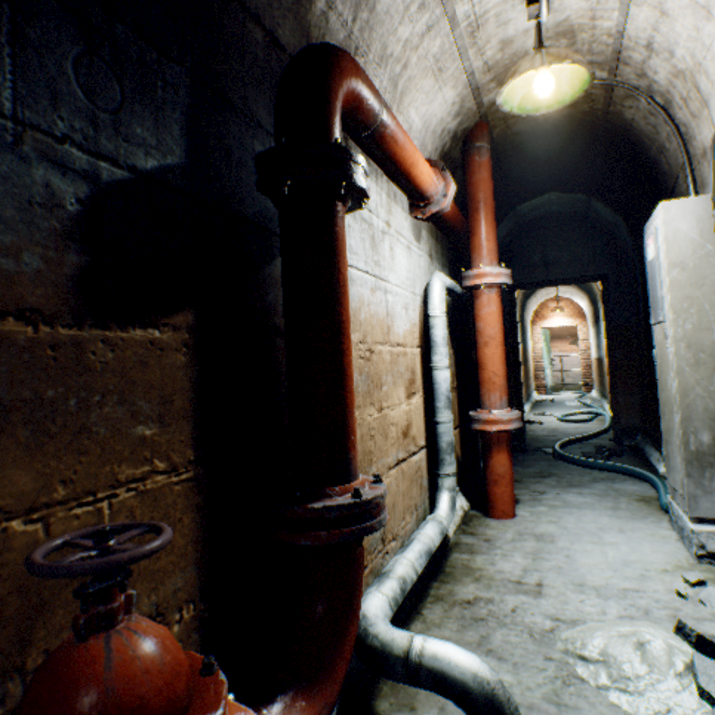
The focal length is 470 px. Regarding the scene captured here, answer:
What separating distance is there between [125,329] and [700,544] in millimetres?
2967

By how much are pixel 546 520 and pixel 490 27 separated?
125 inches

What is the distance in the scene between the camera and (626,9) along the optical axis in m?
2.39

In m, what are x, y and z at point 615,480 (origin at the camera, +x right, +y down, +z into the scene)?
(2.36, 1.11, 4.28)

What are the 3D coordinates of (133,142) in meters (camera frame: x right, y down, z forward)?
(-0.49, -0.47, 1.04)

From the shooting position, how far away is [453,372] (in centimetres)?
394

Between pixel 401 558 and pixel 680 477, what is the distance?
1.69m

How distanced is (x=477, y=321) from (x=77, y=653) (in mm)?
3131

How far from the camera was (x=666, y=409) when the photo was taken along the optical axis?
2.82 meters

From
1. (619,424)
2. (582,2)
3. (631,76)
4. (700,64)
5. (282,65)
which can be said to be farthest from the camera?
(619,424)

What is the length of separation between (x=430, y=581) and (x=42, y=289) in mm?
2332

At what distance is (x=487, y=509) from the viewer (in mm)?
3481

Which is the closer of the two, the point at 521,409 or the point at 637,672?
the point at 637,672

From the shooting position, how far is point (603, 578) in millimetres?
2430

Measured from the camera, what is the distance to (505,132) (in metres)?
3.82

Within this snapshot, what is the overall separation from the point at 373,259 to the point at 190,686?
1.90m

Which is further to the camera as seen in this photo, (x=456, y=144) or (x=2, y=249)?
(x=456, y=144)

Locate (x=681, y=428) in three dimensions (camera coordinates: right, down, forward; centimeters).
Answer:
(180, 39, 259)

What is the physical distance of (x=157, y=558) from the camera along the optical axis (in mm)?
1041

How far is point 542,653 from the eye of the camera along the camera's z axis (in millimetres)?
1849

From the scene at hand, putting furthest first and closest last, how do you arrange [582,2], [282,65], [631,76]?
[631,76] > [582,2] > [282,65]

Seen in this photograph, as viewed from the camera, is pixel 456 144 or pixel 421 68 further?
pixel 456 144

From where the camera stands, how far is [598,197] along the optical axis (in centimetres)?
517
